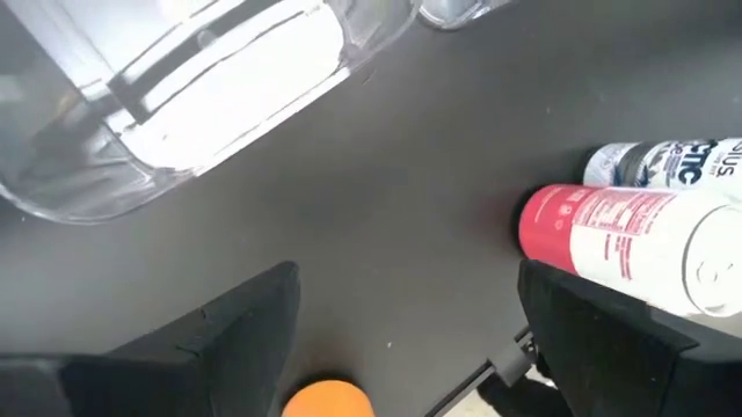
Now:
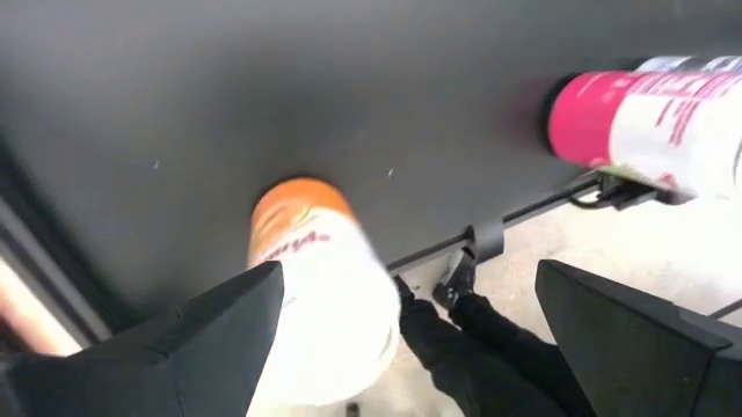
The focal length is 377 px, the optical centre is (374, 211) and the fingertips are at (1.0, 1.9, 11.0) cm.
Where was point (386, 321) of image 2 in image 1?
out of view
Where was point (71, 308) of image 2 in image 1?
out of view
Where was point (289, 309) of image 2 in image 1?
out of view
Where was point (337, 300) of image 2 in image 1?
out of view
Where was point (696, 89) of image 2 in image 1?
[625, 222]
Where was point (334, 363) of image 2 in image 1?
out of view
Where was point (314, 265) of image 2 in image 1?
out of view
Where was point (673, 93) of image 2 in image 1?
[607, 226]
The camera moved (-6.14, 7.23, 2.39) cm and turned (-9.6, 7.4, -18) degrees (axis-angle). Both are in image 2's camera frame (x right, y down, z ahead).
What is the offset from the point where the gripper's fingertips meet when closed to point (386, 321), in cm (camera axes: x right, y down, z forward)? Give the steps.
Same point in image 1: out of view, so can't triangulate
Depth ~ 17.8 cm
Right of the camera = (x - centre x) * depth / focal length = (386 - 374) * 17.8 / 377 = 0.6 cm
Down from the camera = (y - centre y) * depth / focal length = (321 - 211) * 17.8 / 377 = 5.2 cm
From the fingertips = (right, down, depth) - fingertips = (0.6, 5.2, 17.8) - (1.0, 1.9, 11.0) = (-0.4, 3.3, 6.8) cm
Between the fingers? no
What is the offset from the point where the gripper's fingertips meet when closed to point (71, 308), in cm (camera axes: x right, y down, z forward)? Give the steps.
Same point in image 1: out of view, so can't triangulate
Depth ~ 24.3 cm
Right of the camera ~ -19.8 cm
Down from the camera ~ 6.3 cm
From the fingertips = (right, down, depth) - fingertips = (-19.8, 6.3, 24.3) - (1.0, 1.9, 11.0) = (-20.8, 4.4, 13.3) cm
Between the fingers? no
